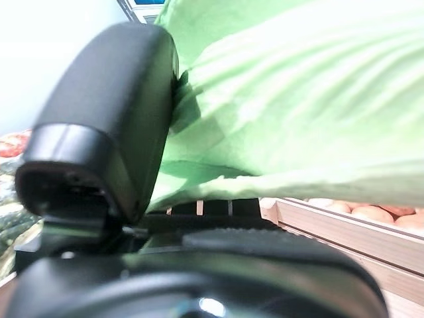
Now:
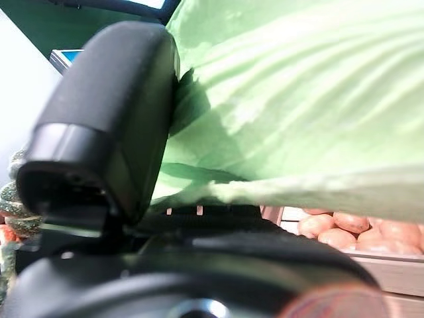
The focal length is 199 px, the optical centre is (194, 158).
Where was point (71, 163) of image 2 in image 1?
on the gripper
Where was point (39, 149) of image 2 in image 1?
on the gripper
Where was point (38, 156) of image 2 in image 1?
on the gripper
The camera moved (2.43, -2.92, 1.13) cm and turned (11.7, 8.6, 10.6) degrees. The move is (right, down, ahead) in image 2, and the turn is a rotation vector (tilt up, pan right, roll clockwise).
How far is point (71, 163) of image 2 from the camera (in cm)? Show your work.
In image 1: it moves with the camera, so can't triangulate
Depth: about 4.3 cm
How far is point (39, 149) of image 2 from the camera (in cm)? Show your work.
In image 1: it moves with the camera, so can't triangulate
Depth: about 4.4 cm
